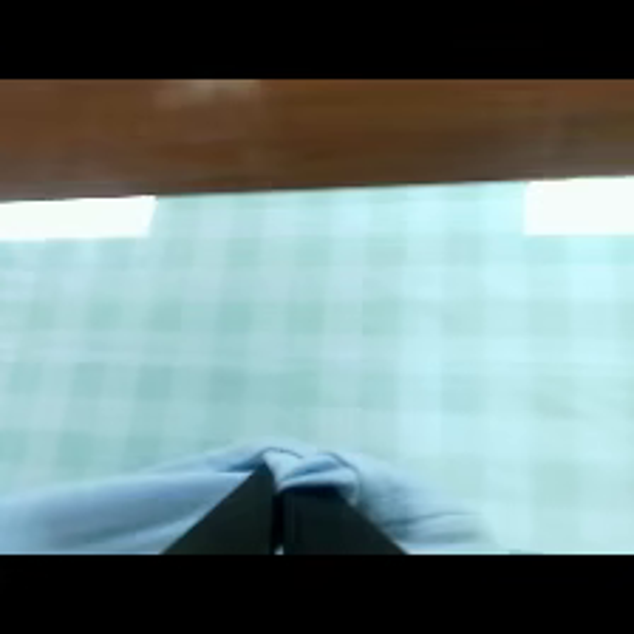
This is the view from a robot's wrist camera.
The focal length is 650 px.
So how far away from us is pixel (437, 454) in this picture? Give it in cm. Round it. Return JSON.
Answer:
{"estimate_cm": 58}
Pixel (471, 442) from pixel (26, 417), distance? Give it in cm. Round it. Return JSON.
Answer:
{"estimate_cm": 43}
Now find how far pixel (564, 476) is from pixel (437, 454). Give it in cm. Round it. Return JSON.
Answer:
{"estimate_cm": 11}
